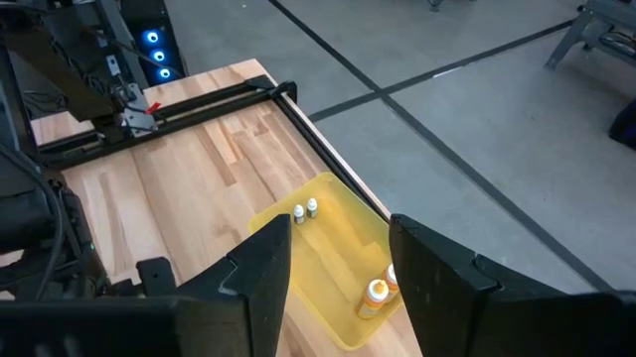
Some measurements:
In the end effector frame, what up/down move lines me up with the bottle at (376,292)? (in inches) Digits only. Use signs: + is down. 9.7
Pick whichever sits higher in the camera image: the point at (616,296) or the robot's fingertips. The robot's fingertips.
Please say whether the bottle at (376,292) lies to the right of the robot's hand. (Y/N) Y.
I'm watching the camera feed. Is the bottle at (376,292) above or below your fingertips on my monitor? Below.
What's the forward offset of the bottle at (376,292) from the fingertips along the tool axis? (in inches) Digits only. 10.2
